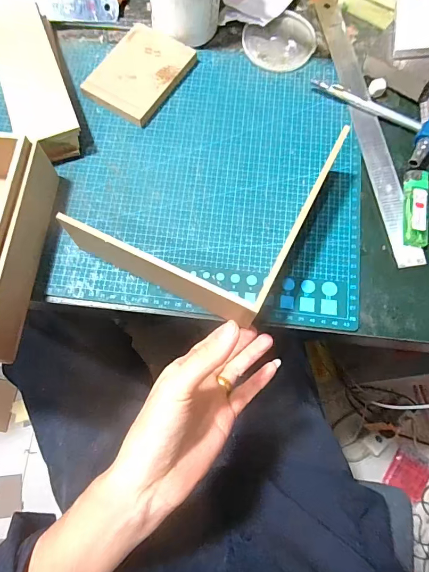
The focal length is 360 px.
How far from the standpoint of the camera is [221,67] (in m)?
0.412

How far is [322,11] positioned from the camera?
1.442ft

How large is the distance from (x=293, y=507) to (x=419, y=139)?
1.320ft

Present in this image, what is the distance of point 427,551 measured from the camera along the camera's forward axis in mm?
923

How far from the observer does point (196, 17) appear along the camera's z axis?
39.3 centimetres

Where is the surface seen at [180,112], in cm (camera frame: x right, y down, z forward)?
(-3.7, -18.2, 39.2)

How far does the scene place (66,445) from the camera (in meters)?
0.430

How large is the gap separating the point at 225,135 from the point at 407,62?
19.0 cm

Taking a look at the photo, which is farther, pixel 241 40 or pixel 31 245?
pixel 241 40

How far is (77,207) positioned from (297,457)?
0.382 metres

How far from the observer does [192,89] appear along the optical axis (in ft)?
1.320

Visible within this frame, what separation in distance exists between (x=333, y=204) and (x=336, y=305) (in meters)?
0.102

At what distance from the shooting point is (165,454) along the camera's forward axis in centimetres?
22.1

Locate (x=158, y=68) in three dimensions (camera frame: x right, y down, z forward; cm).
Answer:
(-6.1, -22.9, 39.5)

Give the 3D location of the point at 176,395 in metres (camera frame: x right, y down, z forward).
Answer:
(-0.025, 0.072, 0.231)

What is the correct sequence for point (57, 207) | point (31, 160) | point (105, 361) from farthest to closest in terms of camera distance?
point (105, 361) > point (57, 207) > point (31, 160)

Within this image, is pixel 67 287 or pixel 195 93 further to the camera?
pixel 195 93

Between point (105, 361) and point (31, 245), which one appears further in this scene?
point (105, 361)

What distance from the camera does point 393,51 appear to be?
1.273 feet

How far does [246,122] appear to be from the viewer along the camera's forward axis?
1.281 feet

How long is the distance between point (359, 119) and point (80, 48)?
0.315m

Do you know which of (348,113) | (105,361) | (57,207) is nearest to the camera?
(57,207)

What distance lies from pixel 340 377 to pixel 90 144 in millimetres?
882
